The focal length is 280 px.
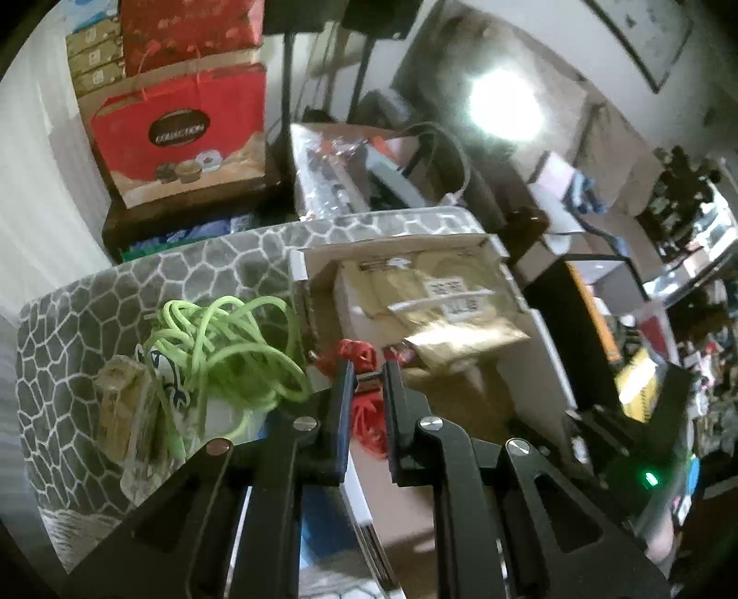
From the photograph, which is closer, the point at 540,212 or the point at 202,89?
the point at 202,89

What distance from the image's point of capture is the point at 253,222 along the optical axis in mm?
642

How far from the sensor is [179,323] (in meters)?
0.159

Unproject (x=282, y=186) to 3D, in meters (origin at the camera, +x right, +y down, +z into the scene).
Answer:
(-0.180, -0.239, 0.559)

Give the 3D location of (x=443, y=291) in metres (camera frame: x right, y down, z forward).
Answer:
(0.054, -0.005, 0.194)

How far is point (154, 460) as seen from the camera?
0.135 metres

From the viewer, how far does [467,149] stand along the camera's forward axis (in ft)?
1.762

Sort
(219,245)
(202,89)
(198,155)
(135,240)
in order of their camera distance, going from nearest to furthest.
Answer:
(219,245) → (202,89) → (198,155) → (135,240)

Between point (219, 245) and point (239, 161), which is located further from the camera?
point (239, 161)

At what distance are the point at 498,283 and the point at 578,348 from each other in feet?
0.548

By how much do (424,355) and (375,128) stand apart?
2.169 ft

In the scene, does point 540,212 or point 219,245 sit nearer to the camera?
point 219,245

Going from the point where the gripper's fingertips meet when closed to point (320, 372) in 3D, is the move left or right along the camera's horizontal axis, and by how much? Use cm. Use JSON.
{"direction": "left", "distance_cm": 2.4}

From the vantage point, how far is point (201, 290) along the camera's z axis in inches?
8.49

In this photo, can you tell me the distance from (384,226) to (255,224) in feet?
1.524

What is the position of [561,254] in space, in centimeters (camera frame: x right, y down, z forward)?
(55.4, -12.5, 66.9)

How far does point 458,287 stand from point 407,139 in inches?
24.45

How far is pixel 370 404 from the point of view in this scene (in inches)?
4.69

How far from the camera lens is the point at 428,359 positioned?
0.176m

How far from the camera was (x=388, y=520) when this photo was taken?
16.2 centimetres

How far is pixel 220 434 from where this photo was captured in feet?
0.553

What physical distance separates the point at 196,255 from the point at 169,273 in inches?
1.20

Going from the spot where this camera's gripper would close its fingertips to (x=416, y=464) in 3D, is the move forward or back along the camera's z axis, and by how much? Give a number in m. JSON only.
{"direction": "back", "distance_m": 0.063}

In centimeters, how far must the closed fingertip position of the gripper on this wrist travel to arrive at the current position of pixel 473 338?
9.1

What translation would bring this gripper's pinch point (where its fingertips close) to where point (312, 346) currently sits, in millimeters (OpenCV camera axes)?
(-32, -5, 38)

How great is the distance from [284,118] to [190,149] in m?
0.377

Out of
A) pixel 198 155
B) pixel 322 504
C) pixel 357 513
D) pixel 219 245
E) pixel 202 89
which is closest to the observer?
pixel 357 513
